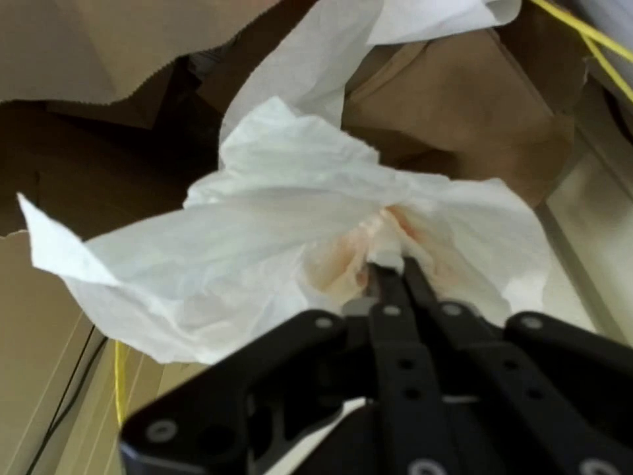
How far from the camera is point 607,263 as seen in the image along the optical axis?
37.5 cm

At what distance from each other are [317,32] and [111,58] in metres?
0.091

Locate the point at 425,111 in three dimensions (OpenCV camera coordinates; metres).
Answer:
(0.077, -0.090, 0.345)

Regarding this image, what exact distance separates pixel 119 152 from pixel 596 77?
0.396m

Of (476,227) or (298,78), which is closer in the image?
(476,227)

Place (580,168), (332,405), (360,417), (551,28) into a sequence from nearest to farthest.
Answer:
(360,417)
(332,405)
(551,28)
(580,168)

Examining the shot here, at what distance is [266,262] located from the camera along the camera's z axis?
6.33 inches

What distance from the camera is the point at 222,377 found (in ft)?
0.324

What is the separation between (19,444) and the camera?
1088mm

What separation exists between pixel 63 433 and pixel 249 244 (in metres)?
1.262

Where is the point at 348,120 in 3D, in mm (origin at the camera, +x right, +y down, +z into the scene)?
(23, -85, 354)

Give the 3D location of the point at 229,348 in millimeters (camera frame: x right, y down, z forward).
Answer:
(-29, 37, 160)

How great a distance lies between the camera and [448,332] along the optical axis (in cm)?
11.7

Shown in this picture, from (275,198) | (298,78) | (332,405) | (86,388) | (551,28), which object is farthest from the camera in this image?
(86,388)

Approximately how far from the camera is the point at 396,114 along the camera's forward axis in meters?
0.349

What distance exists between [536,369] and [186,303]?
0.102m

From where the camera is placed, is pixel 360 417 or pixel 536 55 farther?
pixel 536 55

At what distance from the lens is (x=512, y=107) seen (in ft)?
1.104

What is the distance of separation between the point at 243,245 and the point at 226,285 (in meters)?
0.014

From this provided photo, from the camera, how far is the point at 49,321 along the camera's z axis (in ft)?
4.178

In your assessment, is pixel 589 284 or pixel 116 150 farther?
pixel 589 284

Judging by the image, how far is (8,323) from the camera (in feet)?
3.903

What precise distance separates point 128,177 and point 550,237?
342 mm
